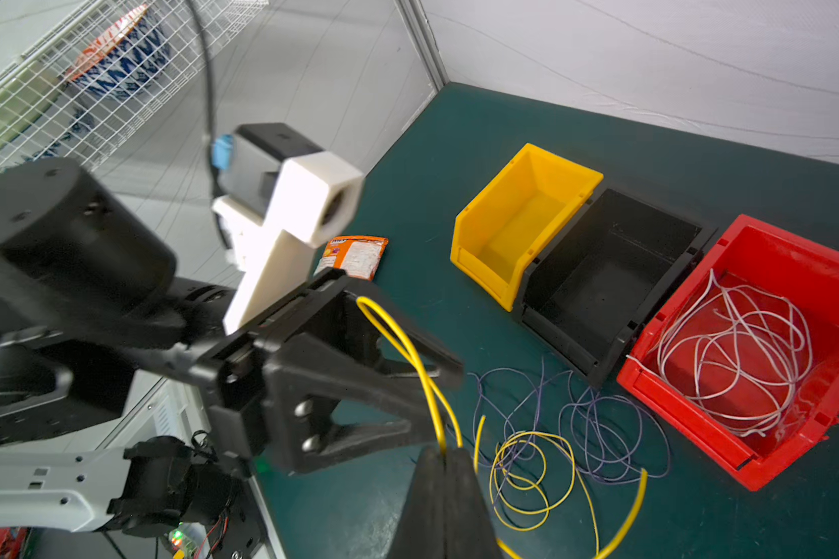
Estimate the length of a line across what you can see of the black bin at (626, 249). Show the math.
Physical size ≈ 18.3 cm
Edge pixels: (549, 345), (657, 208)
Apparent size = √((657 − 549)² + (345 − 208)²) = 174 px
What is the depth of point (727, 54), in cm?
40.9
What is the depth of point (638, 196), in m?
0.376
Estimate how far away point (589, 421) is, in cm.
36.0
